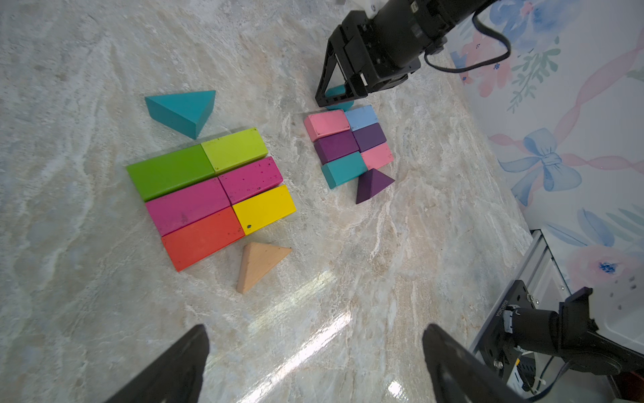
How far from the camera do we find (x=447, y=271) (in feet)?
1.193

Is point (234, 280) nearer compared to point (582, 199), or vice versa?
point (234, 280)

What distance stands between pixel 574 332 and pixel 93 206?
0.571 meters

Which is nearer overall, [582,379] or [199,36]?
[199,36]

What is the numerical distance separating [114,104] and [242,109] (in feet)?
0.368

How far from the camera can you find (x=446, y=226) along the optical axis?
0.390 meters

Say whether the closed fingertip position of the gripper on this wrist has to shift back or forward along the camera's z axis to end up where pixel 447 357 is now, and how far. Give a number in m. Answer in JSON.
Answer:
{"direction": "back", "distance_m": 0.018}

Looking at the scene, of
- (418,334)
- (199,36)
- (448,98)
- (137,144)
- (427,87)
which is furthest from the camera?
(448,98)

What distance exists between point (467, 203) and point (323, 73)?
360mm

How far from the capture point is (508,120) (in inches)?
21.59

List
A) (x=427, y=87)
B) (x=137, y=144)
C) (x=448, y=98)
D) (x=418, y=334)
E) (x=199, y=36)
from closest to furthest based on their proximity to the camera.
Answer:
1. (x=137, y=144)
2. (x=199, y=36)
3. (x=418, y=334)
4. (x=427, y=87)
5. (x=448, y=98)

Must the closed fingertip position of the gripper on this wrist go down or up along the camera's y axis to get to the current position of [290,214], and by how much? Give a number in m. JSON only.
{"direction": "up", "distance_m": 0.040}

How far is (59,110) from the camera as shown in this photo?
0.593ft

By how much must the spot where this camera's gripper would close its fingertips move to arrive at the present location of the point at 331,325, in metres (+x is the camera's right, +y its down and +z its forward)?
(0.016, 0.074, 0.154)

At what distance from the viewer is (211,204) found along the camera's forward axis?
0.670 ft

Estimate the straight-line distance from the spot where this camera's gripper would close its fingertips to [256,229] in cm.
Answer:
13.9

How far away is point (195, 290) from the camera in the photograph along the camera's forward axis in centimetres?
19.6

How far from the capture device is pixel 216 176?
0.218 metres

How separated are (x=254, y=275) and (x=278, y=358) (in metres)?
0.085

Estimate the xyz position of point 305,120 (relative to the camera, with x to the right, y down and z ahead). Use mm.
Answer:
(-15, -101, 290)

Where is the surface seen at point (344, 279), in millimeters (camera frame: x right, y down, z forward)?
(32, 84, 270)

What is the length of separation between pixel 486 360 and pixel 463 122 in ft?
1.425

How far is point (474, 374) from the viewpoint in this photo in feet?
0.215

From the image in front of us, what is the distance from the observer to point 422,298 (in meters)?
0.323

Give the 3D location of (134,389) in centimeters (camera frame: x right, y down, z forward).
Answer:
(-5.1, 4.8, 6.2)

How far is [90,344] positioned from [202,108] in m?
0.189

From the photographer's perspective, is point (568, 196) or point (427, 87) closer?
point (427, 87)
